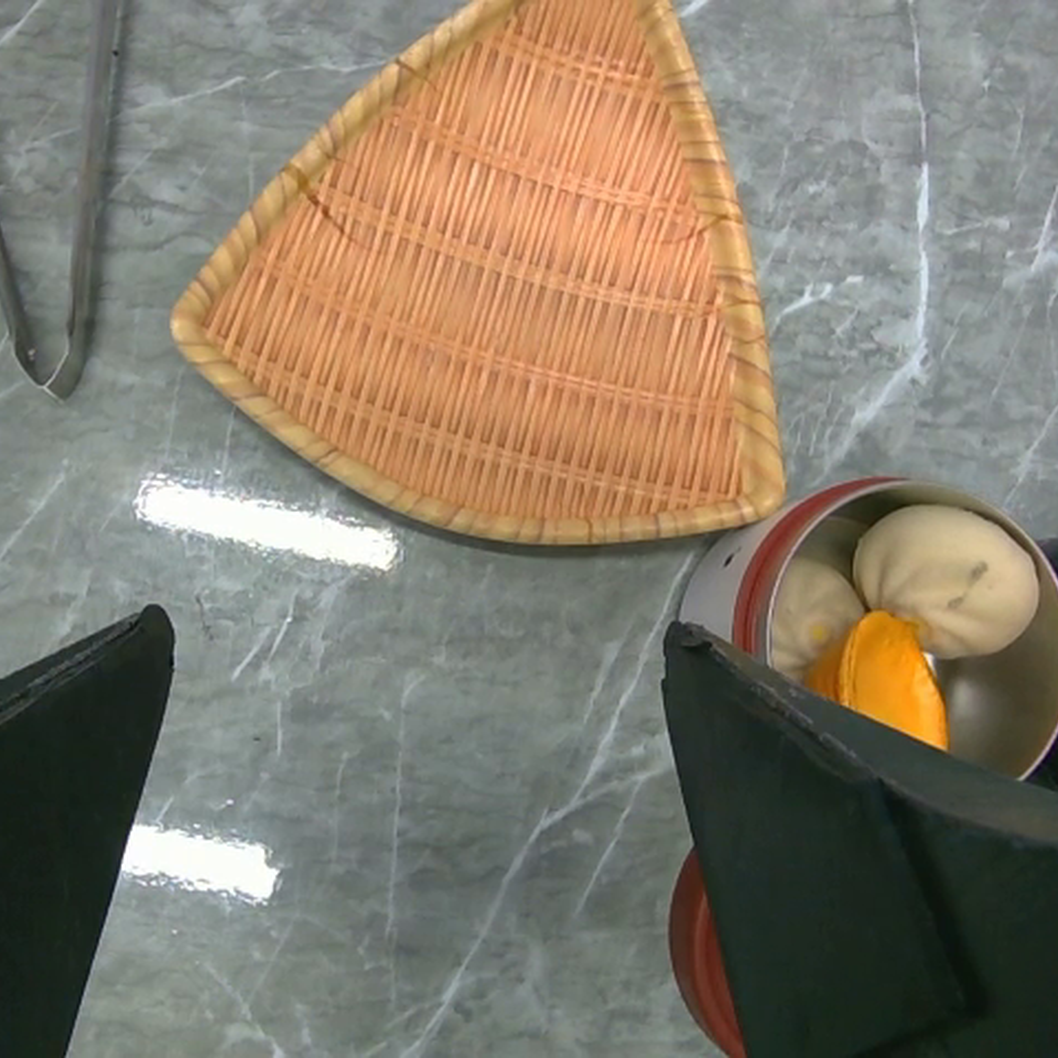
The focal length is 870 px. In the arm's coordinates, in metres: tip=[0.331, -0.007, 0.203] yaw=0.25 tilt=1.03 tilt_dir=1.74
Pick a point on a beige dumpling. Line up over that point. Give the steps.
Beige dumpling: at (940, 567)
Where the gripper would land: (371, 651)
Offset right in the picture ≈ 0.183 m
Offset up in the picture ≈ 0.027 m
Picture right, in the arm's axes = (cos(yaw), sin(yaw)) = (cos(0.25), sin(0.25)) = (0.969, 0.247)
Picture up, in the arm's axes = (-sin(yaw), cos(yaw)) = (-0.247, 0.969)
Move = offset right × picture right + offset up × picture up = 0.183 × (0.969, 0.247) + 0.027 × (-0.247, 0.969) = (0.171, 0.071) m
Goal = tip + move = (0.331, -0.007) + (0.171, 0.071) = (0.502, 0.064) m
Distance to move = √(0.171² + 0.071²) = 0.185 m
Lined up before the move (within 0.02 m)? 0.185 ≥ 0.02, so no
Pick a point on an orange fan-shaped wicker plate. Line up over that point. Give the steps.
Orange fan-shaped wicker plate: at (483, 303)
Where the gripper would land: (371, 651)
Offset right in the picture ≈ 0.041 m
Offset up in the picture ≈ 0.138 m
Picture right, in the arm's axes = (cos(yaw), sin(yaw)) = (cos(0.25), sin(0.25)) = (0.969, 0.247)
Picture up, in the arm's axes = (-sin(yaw), cos(yaw)) = (-0.247, 0.969)
Move = offset right × picture right + offset up × picture up = 0.041 × (0.969, 0.247) + 0.138 × (-0.247, 0.969) = (0.006, 0.144) m
Goal = tip + move = (0.331, -0.007) + (0.006, 0.144) = (0.337, 0.137) m
Distance to move = √(0.006² + 0.144²) = 0.144 m
Lined up before the move (within 0.02 m)? 0.144 ≥ 0.02, so no
